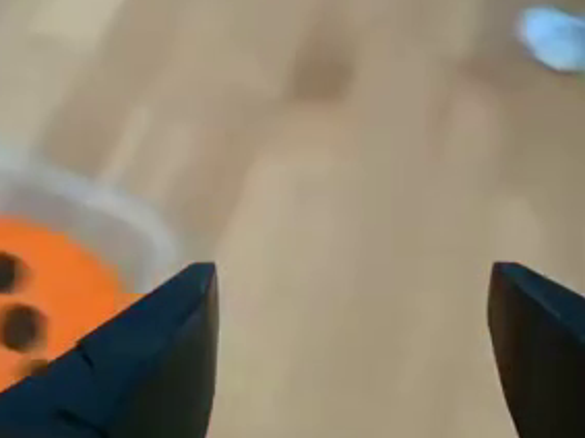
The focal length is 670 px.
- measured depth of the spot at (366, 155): 521 millimetres
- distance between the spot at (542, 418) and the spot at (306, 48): 484 millimetres
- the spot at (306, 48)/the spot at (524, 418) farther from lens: the spot at (306, 48)
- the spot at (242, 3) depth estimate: 541 millimetres
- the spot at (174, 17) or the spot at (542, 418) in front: the spot at (542, 418)
